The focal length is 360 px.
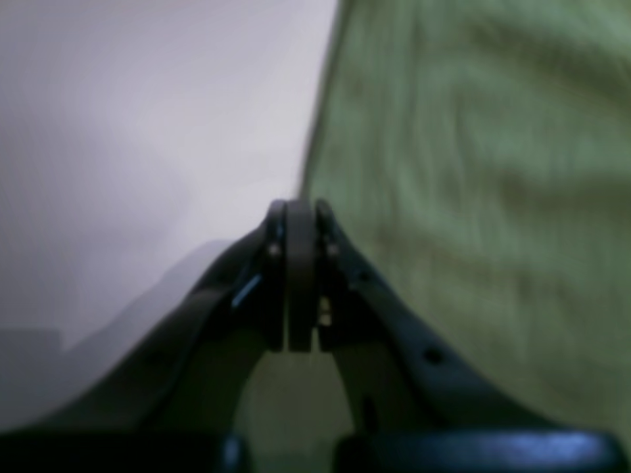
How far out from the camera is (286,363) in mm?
148

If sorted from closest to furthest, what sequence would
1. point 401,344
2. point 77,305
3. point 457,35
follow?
point 401,344, point 77,305, point 457,35

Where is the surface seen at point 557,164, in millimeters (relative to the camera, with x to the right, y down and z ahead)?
(127, -38, 194)

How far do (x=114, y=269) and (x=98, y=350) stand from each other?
3.1cm

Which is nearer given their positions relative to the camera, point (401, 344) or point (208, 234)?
point (401, 344)

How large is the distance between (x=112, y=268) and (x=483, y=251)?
16.7cm

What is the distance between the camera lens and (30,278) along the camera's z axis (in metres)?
0.130

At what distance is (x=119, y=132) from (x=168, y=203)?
0.117 ft

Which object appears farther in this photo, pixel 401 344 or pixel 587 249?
pixel 587 249

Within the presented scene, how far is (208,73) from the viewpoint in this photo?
6.08 inches

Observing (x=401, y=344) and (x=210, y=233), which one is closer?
(x=401, y=344)

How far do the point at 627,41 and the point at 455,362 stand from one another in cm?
25.3

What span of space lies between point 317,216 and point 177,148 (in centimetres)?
7.6

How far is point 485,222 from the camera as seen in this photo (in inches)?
7.09

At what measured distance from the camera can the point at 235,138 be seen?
0.505ft

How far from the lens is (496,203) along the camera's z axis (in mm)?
183

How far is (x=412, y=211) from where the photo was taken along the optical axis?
0.171m

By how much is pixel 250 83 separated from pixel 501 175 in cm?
13.1

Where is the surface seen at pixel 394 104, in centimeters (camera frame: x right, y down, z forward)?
(3.8, -6.4, 17.5)

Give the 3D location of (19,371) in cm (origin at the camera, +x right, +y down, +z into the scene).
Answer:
(-11.1, 5.0, 12.6)

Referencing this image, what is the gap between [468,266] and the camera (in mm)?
175

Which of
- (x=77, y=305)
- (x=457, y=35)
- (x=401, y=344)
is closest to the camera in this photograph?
(x=401, y=344)

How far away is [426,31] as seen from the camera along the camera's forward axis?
0.183 metres
